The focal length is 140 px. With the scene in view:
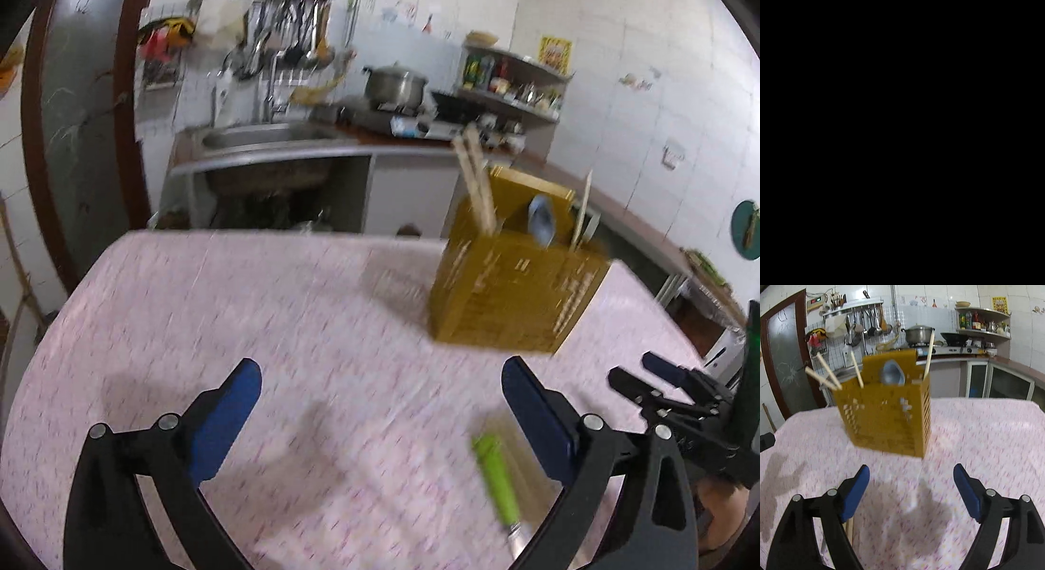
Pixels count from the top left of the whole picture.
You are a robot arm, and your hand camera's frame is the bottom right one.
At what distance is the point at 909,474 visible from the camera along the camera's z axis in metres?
0.20

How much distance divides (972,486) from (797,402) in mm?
1747

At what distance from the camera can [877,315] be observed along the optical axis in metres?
0.93

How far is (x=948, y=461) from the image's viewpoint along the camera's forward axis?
0.692 ft

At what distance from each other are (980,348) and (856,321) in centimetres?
141.7

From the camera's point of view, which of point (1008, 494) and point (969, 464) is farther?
point (969, 464)

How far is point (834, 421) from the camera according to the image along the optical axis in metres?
0.36

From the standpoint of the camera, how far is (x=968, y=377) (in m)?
1.10

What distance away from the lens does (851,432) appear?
0.25 m

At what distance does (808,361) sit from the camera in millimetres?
1028

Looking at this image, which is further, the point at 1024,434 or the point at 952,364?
the point at 952,364

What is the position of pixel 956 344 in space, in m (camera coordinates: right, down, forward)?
(0.524, -0.832, 1.081)

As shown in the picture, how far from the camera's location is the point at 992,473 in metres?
0.17

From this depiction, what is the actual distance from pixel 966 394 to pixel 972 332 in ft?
3.17

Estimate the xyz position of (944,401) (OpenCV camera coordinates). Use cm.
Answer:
(11.8, -7.3, 36.7)

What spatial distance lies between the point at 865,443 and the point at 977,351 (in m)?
1.39

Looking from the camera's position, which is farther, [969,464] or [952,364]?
[952,364]
